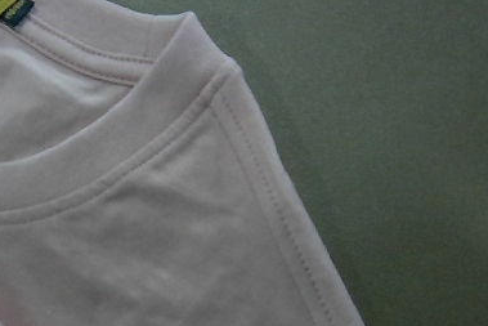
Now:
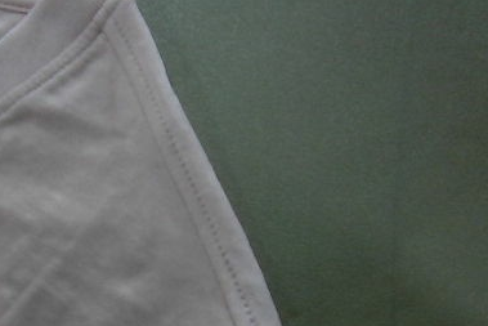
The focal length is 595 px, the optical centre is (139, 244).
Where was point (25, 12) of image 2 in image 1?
[128, 85]
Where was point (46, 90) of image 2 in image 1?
[152, 167]
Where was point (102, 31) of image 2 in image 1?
[208, 106]
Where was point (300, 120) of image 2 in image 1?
[421, 202]
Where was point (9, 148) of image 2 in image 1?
[113, 224]
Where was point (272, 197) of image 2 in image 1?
[391, 283]
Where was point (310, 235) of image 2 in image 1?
[434, 324]
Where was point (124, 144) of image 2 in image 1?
[232, 223]
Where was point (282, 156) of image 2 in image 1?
[402, 239]
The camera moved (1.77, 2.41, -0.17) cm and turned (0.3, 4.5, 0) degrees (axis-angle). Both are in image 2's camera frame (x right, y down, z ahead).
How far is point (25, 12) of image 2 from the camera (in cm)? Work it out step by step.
Match in image 1: (128, 85)
Lens distortion: small
Without the rotation = (128, 85) rotated by (-0.3, -4.5, 0) degrees = (81, 88)
Parallax in y = 88 - 12 = 76 px
Pixels from centre = 88 - 244 = -156 px
Depth = (focal length * move down - pixels from centre * move ahead) / parallax = (595 * 2.41 - (-156) * (-0.17)) / 76 = (1433.95 - 26.52) / 76 = 1407.43 / 76 = 18.5 cm
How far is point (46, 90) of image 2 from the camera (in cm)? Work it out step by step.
Match in image 1: (152, 167)
Lens distortion: small
Without the rotation = (152, 167) rotated by (-0.3, -4.5, 0) degrees = (105, 170)
Parallax in y = 170 - 90 = 80 px
Pixels from centre = 170 - 244 = -74 px
Depth = (focal length * move down - pixels from centre * move ahead) / parallax = (595 * 2.41 - (-74) * (-0.17)) / 80 = (1433.95 - 12.58) / 80 = 1421.37 / 80 = 17.8 cm
